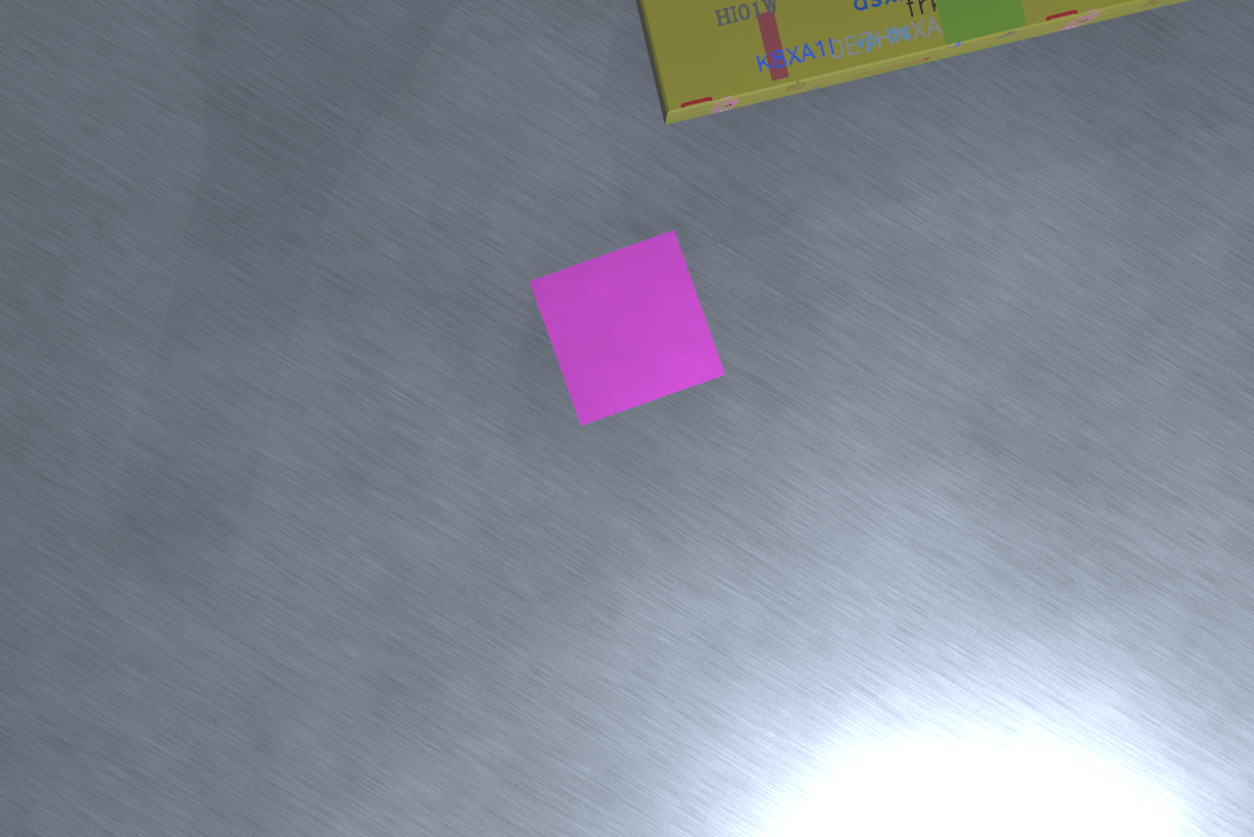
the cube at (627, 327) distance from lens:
60.5 cm
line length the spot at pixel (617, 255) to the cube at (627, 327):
2.0 cm
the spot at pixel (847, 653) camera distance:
65.1 cm
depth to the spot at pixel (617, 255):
60.4 cm
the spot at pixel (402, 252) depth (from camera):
64.6 cm
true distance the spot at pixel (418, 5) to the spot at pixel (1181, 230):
23.0 cm
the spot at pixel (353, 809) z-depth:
65.3 cm
